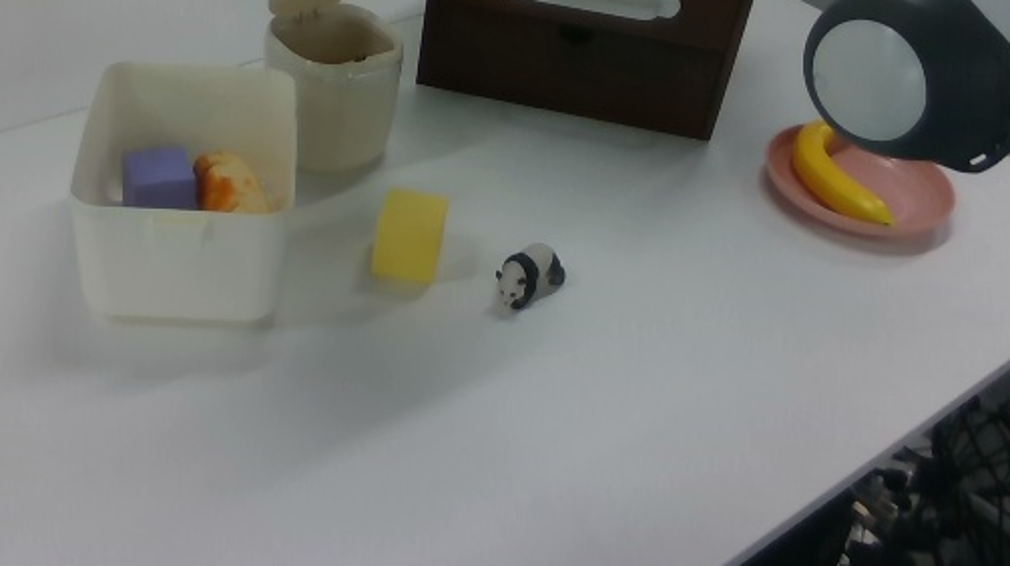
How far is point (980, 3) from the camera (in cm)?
62.8
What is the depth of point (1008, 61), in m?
0.615
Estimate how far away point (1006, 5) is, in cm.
63.0
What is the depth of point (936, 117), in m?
0.624
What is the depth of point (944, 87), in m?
0.616
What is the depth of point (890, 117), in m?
0.635
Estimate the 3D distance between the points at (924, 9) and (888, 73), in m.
0.037
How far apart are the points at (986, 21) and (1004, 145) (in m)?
0.065
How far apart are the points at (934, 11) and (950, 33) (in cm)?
1.4
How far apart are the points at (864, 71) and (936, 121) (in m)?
0.043
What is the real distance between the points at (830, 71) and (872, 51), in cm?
2.8
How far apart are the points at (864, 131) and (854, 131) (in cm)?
0.7
